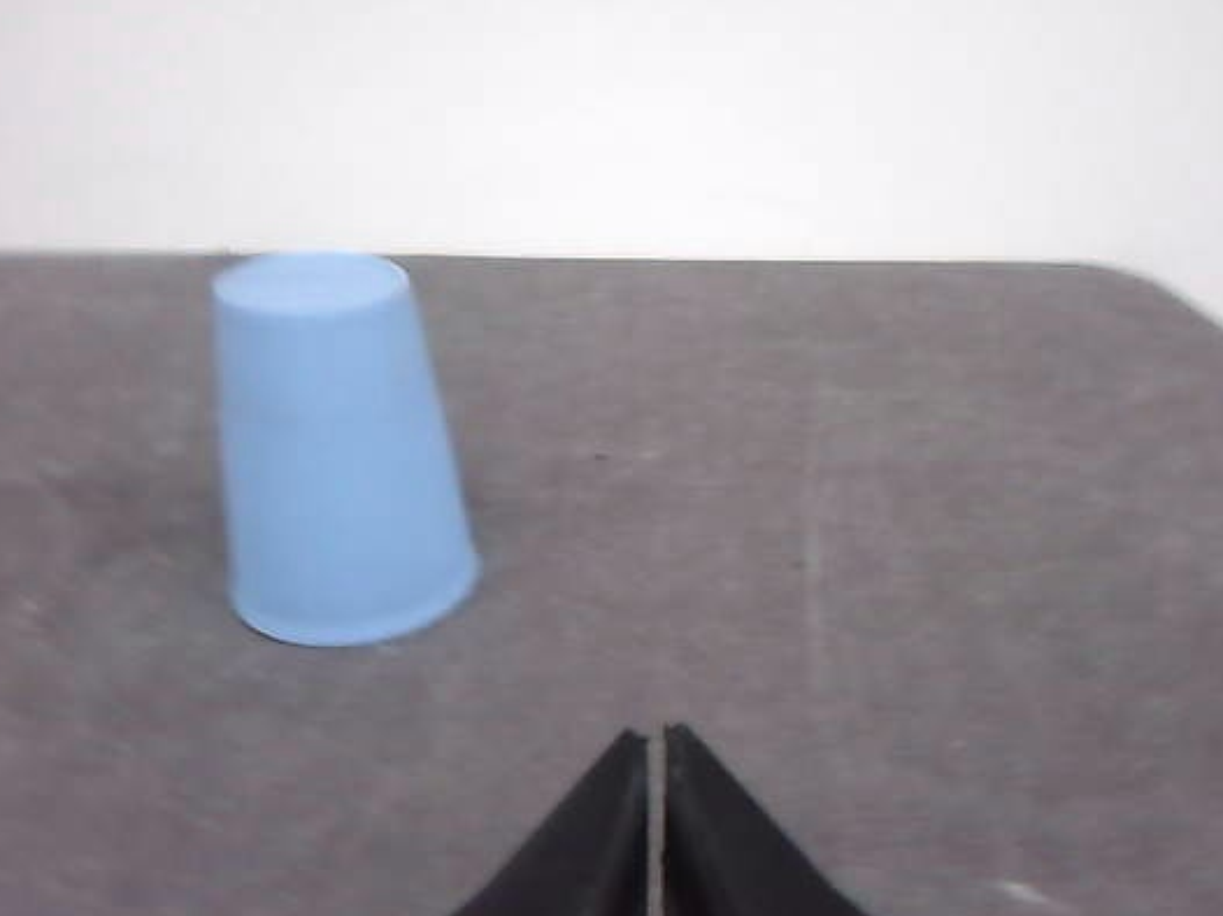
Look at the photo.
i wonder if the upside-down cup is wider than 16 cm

No

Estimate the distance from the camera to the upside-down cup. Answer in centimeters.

Close to 31.8 cm.

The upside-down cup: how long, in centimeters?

Maybe 12.4 cm.

